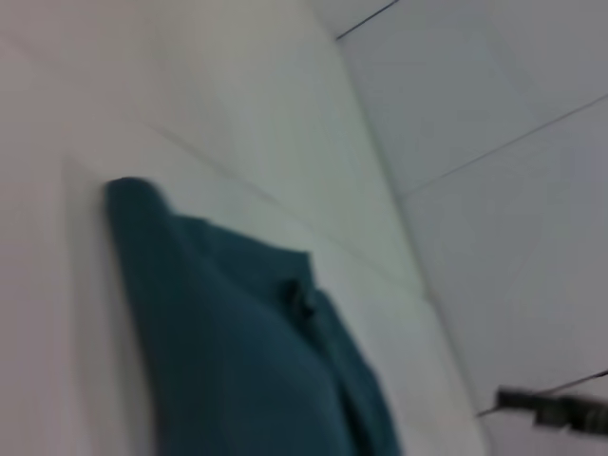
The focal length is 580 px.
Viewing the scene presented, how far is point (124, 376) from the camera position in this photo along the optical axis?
11.54 inches

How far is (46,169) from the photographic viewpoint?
1.020ft

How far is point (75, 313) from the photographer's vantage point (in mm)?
285

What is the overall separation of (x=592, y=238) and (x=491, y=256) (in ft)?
0.445

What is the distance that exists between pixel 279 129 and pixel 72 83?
0.311m

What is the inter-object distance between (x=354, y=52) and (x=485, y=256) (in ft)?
1.527

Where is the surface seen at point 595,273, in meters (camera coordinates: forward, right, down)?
(0.777, 0.396, 0.055)

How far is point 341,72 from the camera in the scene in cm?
105.0

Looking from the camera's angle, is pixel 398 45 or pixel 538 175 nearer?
pixel 538 175

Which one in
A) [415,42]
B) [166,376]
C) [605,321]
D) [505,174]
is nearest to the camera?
[166,376]

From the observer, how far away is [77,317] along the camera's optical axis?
284 millimetres

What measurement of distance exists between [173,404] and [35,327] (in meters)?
0.078

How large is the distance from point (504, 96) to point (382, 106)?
21.3 centimetres

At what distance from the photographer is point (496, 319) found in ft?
2.753

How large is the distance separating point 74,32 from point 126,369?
0.232 meters

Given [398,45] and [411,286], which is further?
[398,45]

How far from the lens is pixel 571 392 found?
2.498 ft

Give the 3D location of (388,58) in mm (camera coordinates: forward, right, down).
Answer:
(1045, 163, -312)

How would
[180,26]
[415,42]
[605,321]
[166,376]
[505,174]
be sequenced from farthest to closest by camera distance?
[415,42] → [505,174] → [605,321] → [180,26] → [166,376]

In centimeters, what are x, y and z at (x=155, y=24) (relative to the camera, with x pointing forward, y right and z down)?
(50.1, -12.2, -17.8)

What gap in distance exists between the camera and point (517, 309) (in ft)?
2.707

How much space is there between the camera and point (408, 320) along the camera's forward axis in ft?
2.469
